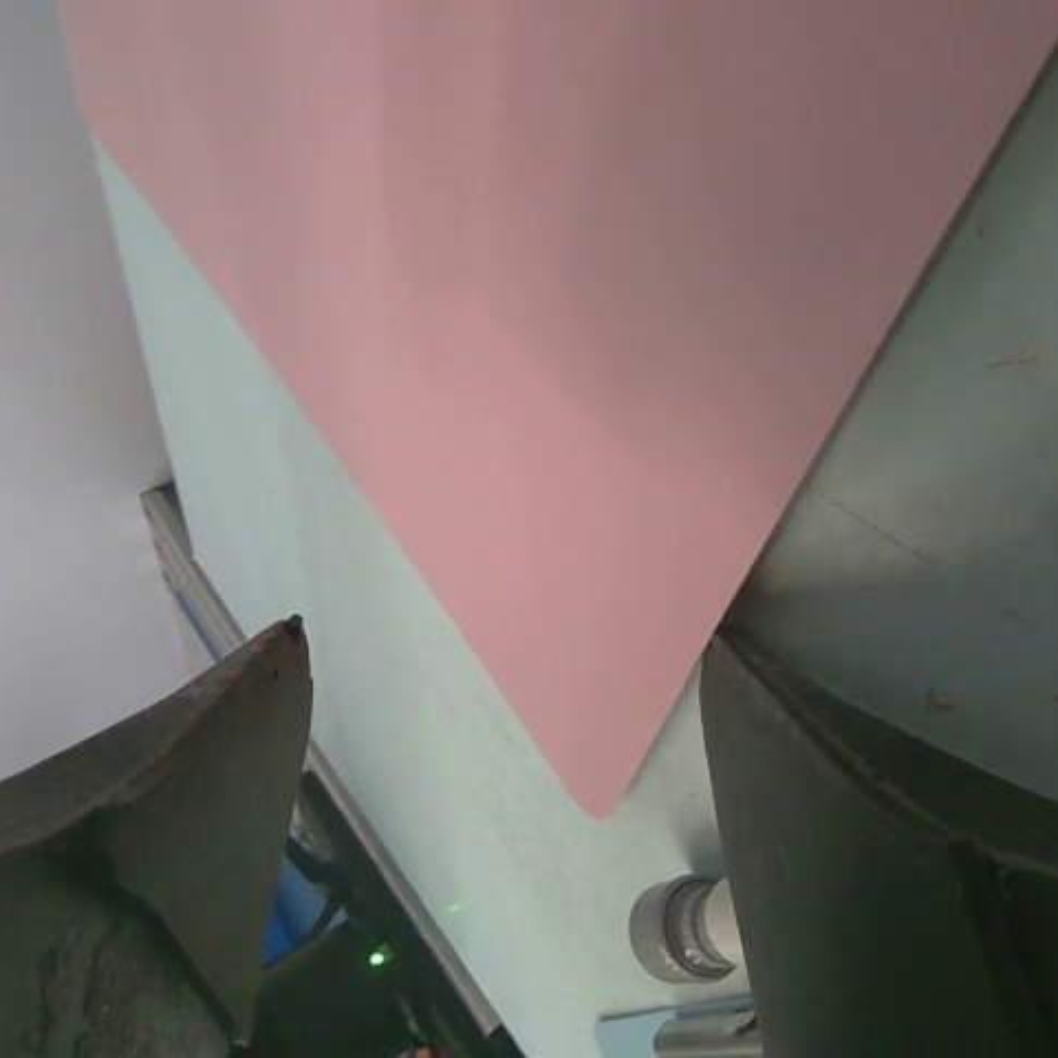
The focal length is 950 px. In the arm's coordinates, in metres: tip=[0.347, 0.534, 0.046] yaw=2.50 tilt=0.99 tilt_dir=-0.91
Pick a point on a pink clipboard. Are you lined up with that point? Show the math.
Pink clipboard: at (556, 221)
Where the gripper would land if lowered vertically: (633, 575)
Gap right in the image ≈ -0.022 m
Gap up in the image ≈ 0.055 m
Image right, in the arm's axes = (cos(yaw), sin(yaw)) = (cos(2.50), sin(2.50)) = (-0.801, 0.598)
Image up, in the arm's axes = (-sin(yaw), cos(yaw)) = (-0.598, -0.801)
Move = gap right × image right + gap up × image up = -0.022 × (-0.801, 0.598) + 0.055 × (-0.598, -0.801) = (-0.015, -0.057) m
New position = tip + move = (0.347, 0.534) + (-0.015, -0.057) = (0.332, 0.477) m
Length of the move = √((-0.015)² + (-0.057)²) = 0.059 m
Lined up (within 0.02 m)? 0.059 ≥ 0.02, so no
